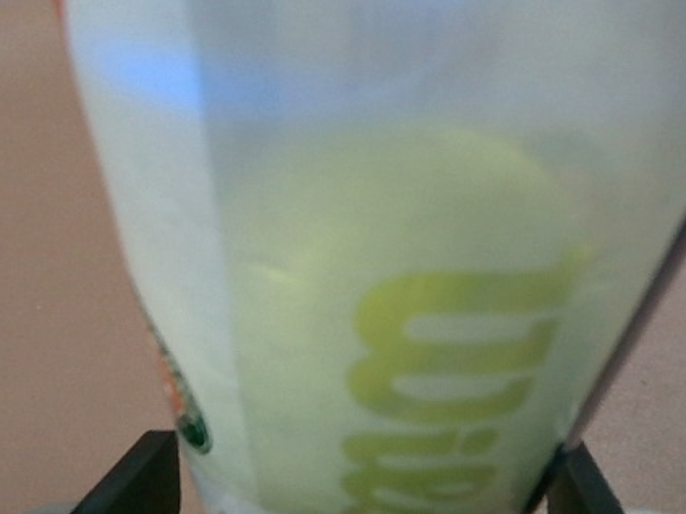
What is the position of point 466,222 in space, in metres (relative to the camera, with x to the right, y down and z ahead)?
(0.015, -0.004, 0.075)

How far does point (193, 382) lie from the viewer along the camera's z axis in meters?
0.100

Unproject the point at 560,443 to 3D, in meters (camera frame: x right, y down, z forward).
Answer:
(0.047, 0.041, 0.134)

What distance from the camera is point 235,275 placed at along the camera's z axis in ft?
0.274

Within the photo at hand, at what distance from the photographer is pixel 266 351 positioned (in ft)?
0.289

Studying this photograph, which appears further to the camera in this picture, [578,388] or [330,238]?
[578,388]

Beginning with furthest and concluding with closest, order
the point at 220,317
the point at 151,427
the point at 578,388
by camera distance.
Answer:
the point at 151,427, the point at 578,388, the point at 220,317

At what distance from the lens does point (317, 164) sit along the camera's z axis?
0.240ft

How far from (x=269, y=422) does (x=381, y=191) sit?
4.2 centimetres

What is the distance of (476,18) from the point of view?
0.215 feet

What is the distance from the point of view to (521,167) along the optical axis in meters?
0.073

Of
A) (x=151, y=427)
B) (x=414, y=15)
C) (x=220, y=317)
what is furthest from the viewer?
(x=151, y=427)

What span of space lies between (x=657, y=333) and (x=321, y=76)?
21.8cm

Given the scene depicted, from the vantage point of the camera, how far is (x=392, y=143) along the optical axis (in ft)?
0.232

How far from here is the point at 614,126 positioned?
0.074 m

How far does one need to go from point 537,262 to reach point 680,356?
18.8 cm

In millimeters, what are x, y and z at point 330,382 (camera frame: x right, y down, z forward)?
(-1, 17, 88)

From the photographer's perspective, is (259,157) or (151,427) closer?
(259,157)

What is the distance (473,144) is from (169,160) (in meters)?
0.037

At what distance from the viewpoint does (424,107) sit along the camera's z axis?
0.069 m

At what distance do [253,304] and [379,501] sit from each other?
41mm

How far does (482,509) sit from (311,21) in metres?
0.089
